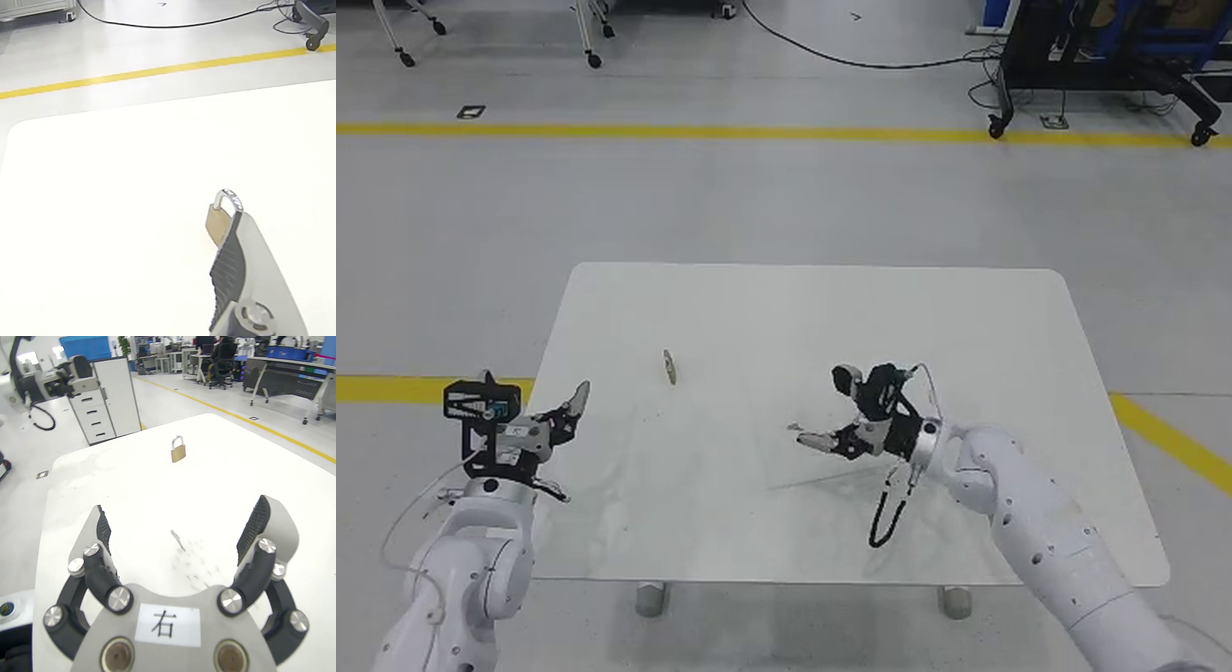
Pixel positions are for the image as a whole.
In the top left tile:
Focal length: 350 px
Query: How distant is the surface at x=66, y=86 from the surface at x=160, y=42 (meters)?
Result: ~0.786 m.
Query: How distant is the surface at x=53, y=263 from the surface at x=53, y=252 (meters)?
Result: ~0.014 m.
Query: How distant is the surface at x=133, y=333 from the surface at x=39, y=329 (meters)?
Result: ~0.081 m.
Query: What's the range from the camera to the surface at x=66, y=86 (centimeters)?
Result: ~218.2 cm.
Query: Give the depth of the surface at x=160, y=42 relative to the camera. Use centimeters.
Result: ~260.0 cm.
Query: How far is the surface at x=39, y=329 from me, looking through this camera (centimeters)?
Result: ~27.8 cm.
